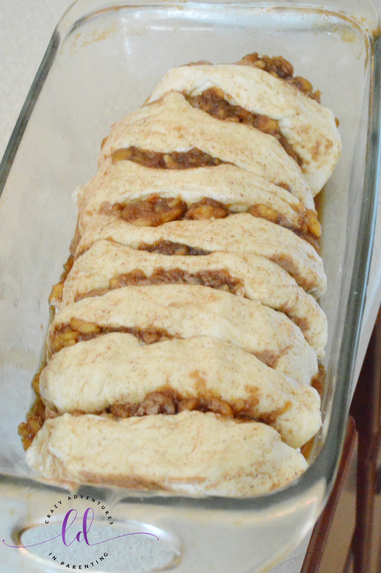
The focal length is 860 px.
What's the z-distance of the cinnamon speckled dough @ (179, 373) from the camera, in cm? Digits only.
30.0
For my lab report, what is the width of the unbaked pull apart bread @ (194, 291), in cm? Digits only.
10.0
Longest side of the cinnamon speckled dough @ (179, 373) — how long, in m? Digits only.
0.097
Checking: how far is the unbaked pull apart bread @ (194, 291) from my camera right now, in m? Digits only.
0.316
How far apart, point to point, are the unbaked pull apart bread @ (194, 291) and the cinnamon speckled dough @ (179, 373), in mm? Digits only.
34
